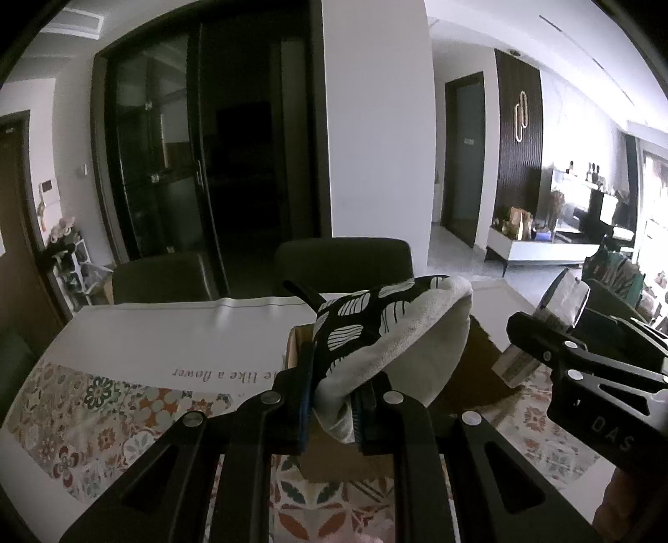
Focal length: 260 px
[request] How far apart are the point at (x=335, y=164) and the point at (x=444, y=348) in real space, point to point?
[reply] The distance is about 128.9 centimeters.
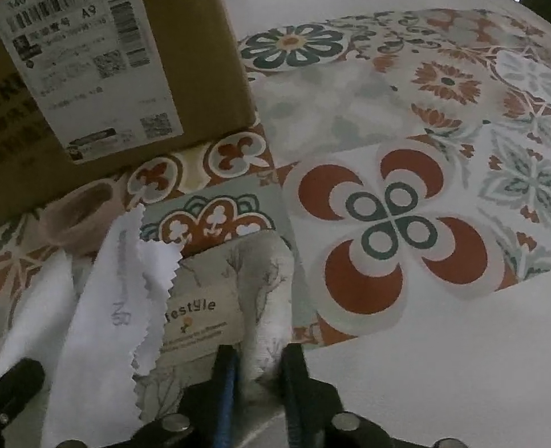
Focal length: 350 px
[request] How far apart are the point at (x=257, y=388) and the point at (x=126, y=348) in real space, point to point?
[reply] The distance is about 6.4 centimeters.
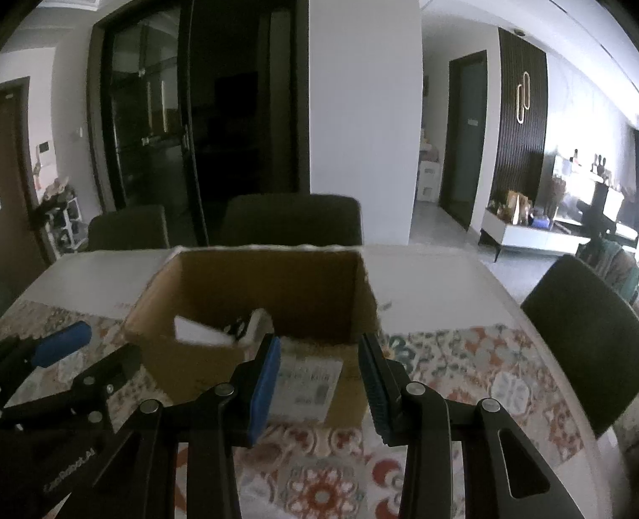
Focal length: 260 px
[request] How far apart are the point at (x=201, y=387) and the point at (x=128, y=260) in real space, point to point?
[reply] The distance is about 59.5 centimeters.
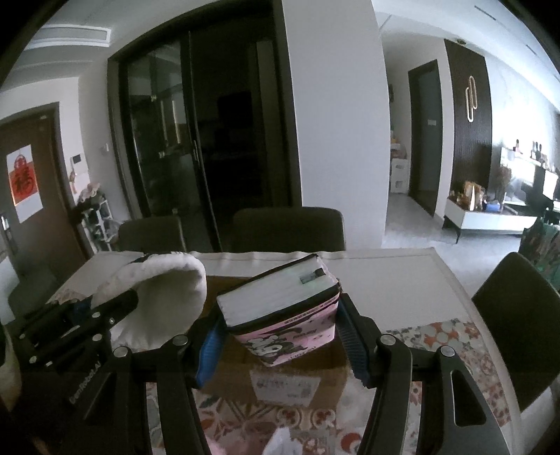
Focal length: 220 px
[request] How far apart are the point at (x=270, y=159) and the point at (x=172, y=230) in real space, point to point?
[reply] The distance is about 98.1 centimeters.
